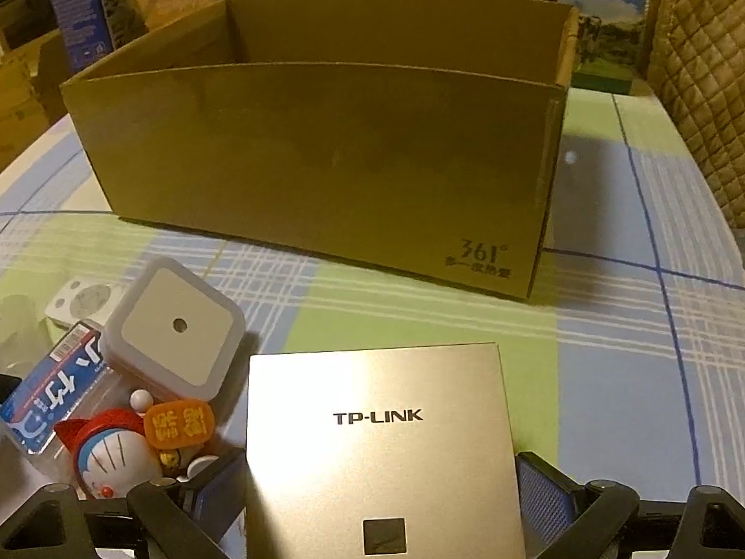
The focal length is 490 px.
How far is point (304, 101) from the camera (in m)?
0.21
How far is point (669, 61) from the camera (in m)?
0.47
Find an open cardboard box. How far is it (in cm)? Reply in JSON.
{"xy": [332, 154], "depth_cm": 23.5}
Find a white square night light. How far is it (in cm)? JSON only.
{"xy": [174, 328], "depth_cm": 21.8}
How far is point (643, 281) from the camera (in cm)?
27.7
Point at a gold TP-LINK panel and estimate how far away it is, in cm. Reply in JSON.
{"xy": [381, 451], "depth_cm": 13.3}
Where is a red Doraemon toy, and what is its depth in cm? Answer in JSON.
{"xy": [116, 461], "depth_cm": 17.2}
